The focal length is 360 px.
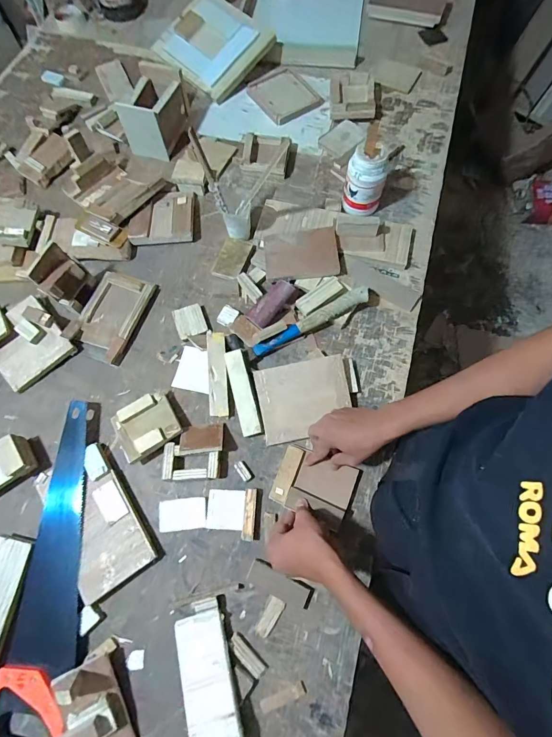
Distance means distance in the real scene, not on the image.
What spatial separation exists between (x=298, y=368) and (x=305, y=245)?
0.877 feet

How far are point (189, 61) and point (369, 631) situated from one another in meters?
1.29

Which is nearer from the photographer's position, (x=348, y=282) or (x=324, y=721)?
(x=324, y=721)

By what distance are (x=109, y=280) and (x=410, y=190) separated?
0.69 meters

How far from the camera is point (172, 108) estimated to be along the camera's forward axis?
895 millimetres

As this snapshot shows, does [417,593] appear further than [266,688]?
No

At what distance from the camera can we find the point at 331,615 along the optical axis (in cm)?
56.5

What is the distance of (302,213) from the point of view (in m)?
0.79

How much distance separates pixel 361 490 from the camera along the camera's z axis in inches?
24.35

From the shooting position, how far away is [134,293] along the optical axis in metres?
0.73

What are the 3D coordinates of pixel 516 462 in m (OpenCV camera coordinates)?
(0.183, 0.071, 0.279)

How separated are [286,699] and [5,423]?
2.125 feet

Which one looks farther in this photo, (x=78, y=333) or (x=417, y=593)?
(x=78, y=333)

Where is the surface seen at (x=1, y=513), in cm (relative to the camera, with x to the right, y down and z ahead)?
(-47.0, 24.8, 62.5)

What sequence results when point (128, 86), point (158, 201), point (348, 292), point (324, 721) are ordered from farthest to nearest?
point (128, 86) → point (158, 201) → point (348, 292) → point (324, 721)

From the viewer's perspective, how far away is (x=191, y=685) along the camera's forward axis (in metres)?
0.52

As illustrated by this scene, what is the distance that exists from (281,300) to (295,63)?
0.75 m

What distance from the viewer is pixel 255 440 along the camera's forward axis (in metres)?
0.65

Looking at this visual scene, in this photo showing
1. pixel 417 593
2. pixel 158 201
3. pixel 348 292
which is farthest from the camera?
pixel 158 201

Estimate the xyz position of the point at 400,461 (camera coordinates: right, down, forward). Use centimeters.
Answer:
(16.7, 12.4, 49.1)

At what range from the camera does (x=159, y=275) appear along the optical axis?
77.2 centimetres

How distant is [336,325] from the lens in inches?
28.27

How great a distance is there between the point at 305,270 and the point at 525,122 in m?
1.93
